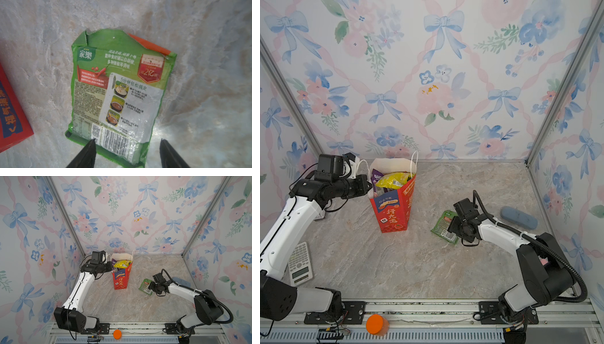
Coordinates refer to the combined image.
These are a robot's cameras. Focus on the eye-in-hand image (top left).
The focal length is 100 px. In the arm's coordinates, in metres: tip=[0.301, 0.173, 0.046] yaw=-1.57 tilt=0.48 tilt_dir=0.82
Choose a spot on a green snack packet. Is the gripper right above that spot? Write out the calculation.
Green snack packet: at (116, 94)
Where the gripper would land: (134, 131)
Offset right in the picture ≈ -0.022 m
Offset up in the picture ≈ 0.039 m
Picture right, in the arm's axes = (cos(yaw), sin(yaw)) = (cos(-1.57), sin(-1.57)) = (0.001, -1.000)
Picture up, in the arm's axes = (-sin(yaw), cos(yaw)) = (1.000, 0.001)
Move = offset right × picture right + offset up × picture up = -0.022 × (0.001, -1.000) + 0.039 × (1.000, 0.001) = (0.039, 0.022) m
Goal = tip + move = (0.301, 0.173) + (0.039, 0.022) = (0.340, 0.195) m
Length of the move = √(0.039² + 0.022²) = 0.045 m
Lined up (within 0.02 m)? 0.045 ≥ 0.02, so no
